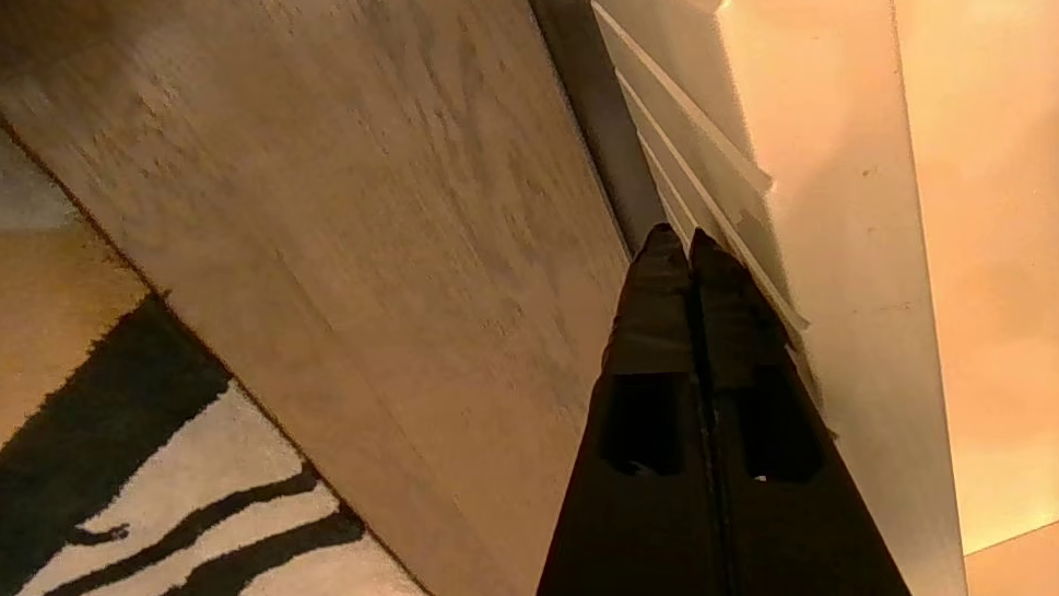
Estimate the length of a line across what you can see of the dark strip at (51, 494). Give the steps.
True size ≈ 8.8 cm
Opposite edges: (4, 446), (80, 524)
Size in pixels = √((80 - 4)² + (524 - 446)²) = 109 px
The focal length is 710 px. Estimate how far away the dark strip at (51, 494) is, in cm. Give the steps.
Depth = focal length · true size / size in pixels = 710 · 8.8 / 109 = 57.3 cm
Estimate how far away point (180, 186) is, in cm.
47.3
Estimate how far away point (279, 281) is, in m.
0.521
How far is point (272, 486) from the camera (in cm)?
60.3
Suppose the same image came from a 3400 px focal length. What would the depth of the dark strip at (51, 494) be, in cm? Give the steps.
Depth = focal length · true size / size in pixels = 3400 · 8.8 / 109 = 274.5 cm
